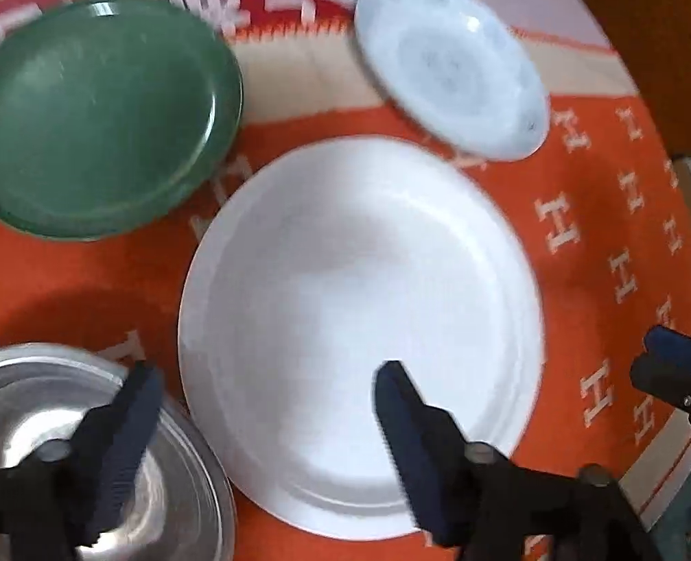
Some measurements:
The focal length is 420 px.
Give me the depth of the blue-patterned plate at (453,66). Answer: It's roughly 31.0cm from the lens.
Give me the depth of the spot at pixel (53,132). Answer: It's roughly 18.9cm from the lens.
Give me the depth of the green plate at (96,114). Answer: It's roughly 20.1cm from the lens.
